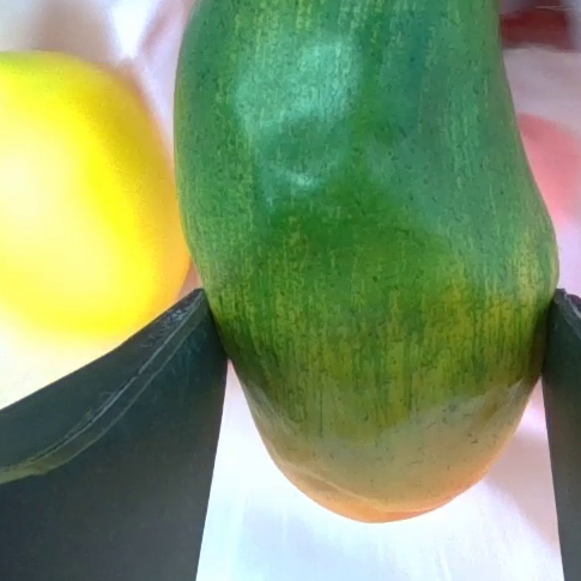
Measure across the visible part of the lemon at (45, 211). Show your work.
Real size ≈ 7.4 cm
Edge pixels: (15, 51), (68, 334)
Size in the image = √((68 − 15)² + (334 − 51)²) = 288 px
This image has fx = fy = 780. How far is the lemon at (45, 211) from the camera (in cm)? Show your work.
Distance = focal length × real size ÷ size in the image = 780 × 7.4 ÷ 288 = 20.0 cm
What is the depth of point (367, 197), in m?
0.107
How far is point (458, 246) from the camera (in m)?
0.113
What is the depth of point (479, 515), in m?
0.291
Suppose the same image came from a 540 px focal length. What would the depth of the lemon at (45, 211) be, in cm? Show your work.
Distance = focal length × real size ÷ size in the image = 540 × 7.4 ÷ 288 = 13.9 cm
